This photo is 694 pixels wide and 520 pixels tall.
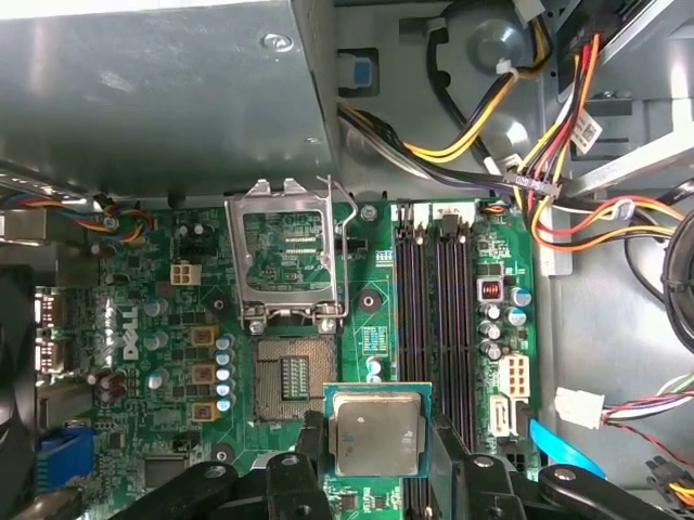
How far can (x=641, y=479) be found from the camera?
21.6 centimetres

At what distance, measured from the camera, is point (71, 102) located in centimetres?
11.1

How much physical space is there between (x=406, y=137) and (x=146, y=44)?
0.16 m

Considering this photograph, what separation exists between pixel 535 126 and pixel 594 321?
107 mm

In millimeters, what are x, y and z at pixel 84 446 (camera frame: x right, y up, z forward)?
(-130, -89, 209)

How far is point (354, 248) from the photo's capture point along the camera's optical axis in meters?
0.21

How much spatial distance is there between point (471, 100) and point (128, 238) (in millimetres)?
191

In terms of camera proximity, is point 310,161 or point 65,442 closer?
point 310,161

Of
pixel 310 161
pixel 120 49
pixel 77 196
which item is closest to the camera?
pixel 120 49

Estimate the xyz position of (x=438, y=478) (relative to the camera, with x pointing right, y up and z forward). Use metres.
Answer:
(0.028, -0.066, 0.133)

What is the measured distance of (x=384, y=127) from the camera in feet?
0.64

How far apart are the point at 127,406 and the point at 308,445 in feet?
0.44

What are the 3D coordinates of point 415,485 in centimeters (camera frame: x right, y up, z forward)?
(3.2, -10.4, 20.1)

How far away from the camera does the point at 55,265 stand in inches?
7.47

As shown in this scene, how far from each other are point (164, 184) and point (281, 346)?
0.10 m

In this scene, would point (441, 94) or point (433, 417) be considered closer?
point (433, 417)

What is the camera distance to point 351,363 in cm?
21.2

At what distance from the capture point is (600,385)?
222 mm

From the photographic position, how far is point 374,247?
0.21 metres

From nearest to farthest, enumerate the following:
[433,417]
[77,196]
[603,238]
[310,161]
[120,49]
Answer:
[120,49] → [433,417] → [310,161] → [603,238] → [77,196]

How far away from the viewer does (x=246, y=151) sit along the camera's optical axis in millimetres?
157

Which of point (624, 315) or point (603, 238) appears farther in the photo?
point (624, 315)

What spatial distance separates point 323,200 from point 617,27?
0.434ft
